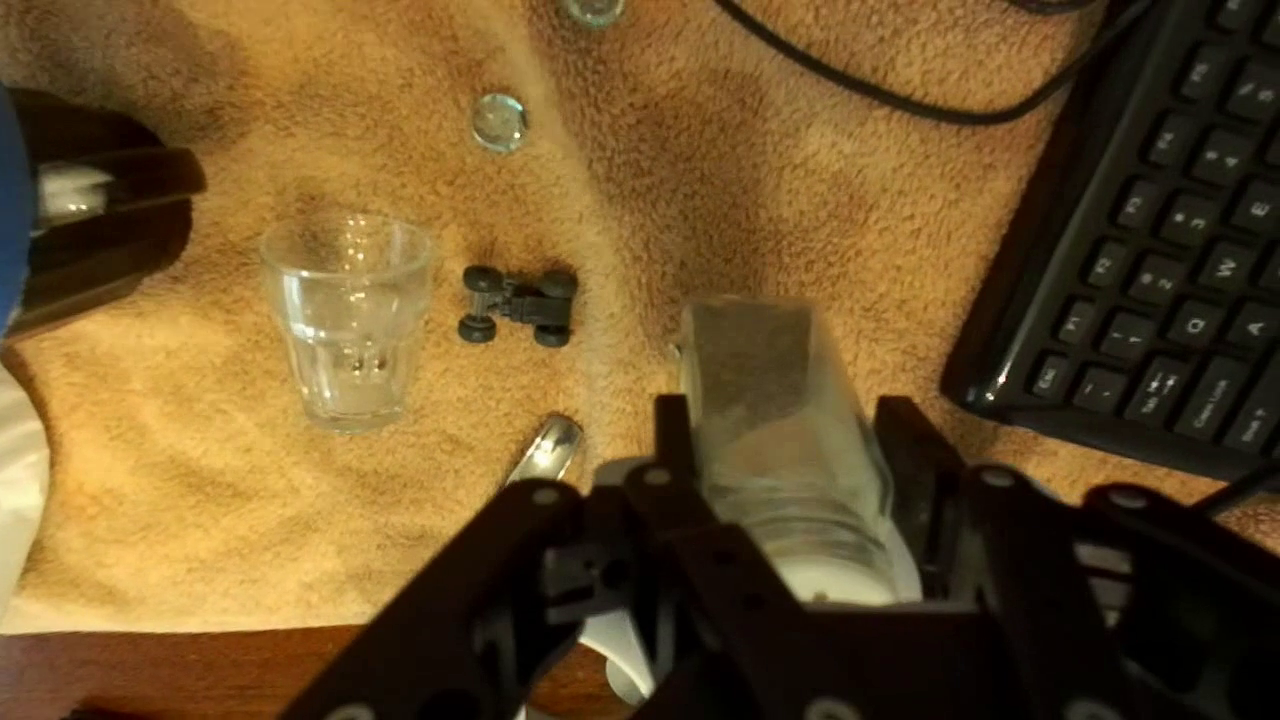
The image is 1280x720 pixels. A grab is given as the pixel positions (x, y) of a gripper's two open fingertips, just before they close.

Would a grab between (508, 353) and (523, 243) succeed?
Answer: Yes

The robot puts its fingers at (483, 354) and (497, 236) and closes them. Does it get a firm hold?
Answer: Yes

